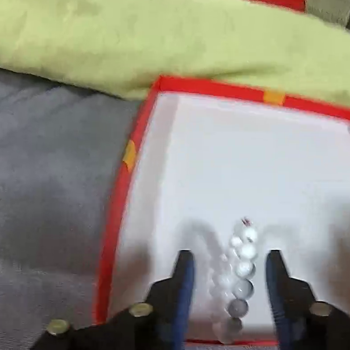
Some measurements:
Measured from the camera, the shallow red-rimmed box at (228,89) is 30.5 centimeters away.
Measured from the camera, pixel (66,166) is 23.4 centimeters away.
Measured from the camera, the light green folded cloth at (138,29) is 27.5 centimeters away.
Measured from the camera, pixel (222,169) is 23.5 centimeters away.
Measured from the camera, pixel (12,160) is 23.2 centimeters away.
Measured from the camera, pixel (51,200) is 20.7 centimeters away.
